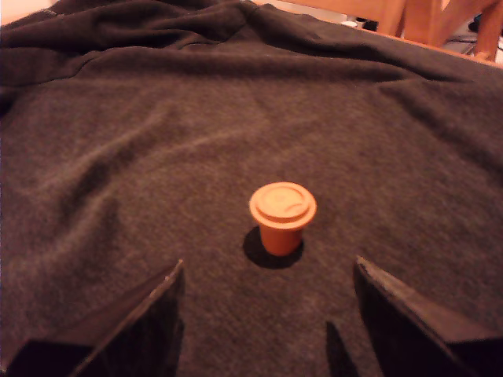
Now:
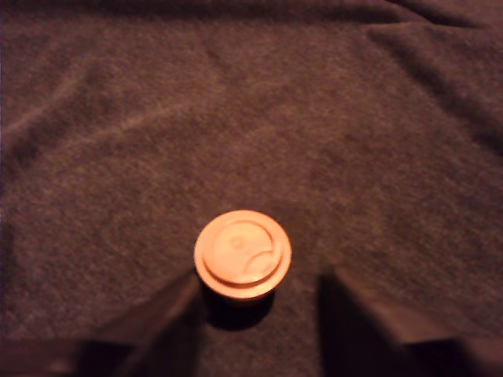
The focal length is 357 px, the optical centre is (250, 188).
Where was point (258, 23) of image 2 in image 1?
[294, 81]
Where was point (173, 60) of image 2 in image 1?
[230, 104]
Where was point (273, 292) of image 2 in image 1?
[302, 248]
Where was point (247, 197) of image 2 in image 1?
hidden
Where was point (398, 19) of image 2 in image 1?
[402, 77]
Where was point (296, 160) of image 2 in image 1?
[321, 168]
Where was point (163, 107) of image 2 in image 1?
[222, 132]
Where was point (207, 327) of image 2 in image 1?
[253, 265]
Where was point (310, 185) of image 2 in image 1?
[332, 184]
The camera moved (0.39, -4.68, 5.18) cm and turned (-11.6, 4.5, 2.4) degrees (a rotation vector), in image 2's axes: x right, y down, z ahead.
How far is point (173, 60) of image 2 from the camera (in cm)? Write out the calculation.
Same point in image 1: (230, 104)
Lens distortion: small
Corrected for the turn = (230, 104) rotated by (11.6, -4.5, -2.4) degrees = (194, 23)
Parallax in y = 23 - 60 = -37 px
Pixels from centre = 23 - 188 = -165 px
Depth = (focal length · move down - pixels from centre · move ahead) / parallax = (357 · (-4.68) - (-165) · 5.18) / (-37) = (-1670.76 - (-854.7)) / (-37) = -816.06 / (-37) = 22.1 cm
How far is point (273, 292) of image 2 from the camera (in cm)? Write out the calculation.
Same point in image 1: (302, 248)
Lens distortion: small
Corrected for the turn = (302, 248) rotated by (11.6, -4.5, -2.4) degrees = (274, 173)
Parallax in y = 173 - 292 = -119 px
Pixels from centre = 173 - 188 = -15 px
Depth = (focal length · move down - pixels from centre · move ahead) / parallax = (357 · (-4.68) - (-15) · 5.18) / (-119) = (-1670.76 - (-77.7)) / (-119) = -1593.06 / (-119) = 13.4 cm
